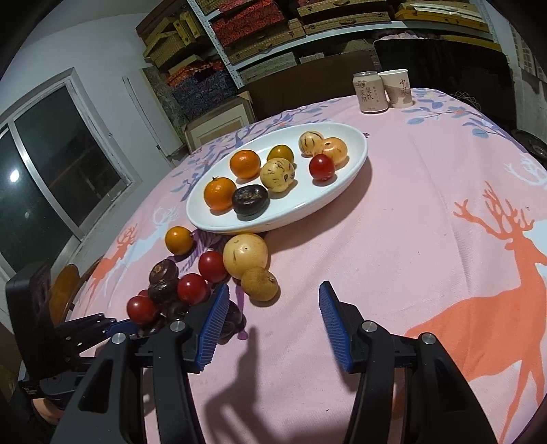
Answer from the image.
### So how far away from us is the surface at [289, 251] in this picture?
(A) 5 cm
(B) 8 cm
(C) 13 cm
(D) 19 cm
(D) 19 cm

### The surface at [409, 193] and the surface at [346, 270]: distance?
(A) 11 cm
(B) 19 cm
(A) 11 cm

### Would you say the surface at [346, 270] or the surface at [426, 271] is farther from the camera?
(A) the surface at [426, 271]
(B) the surface at [346, 270]
(B) the surface at [346, 270]

### Camera distance of the surface at [228, 227]?
(A) 7 cm
(B) 19 cm
(C) 12 cm
(D) 31 cm
(B) 19 cm

### How far away does the surface at [409, 193] sit from the point where this was shot?
(A) 4 cm
(B) 38 cm
(C) 8 cm
(D) 18 cm
(D) 18 cm

### is the surface at [235, 321] closer than 6 cm to the camera
(A) No
(B) Yes
(A) No

### Less than 9.5 cm between the lens and the surface at [165, 303]?
(A) No
(B) Yes
(A) No

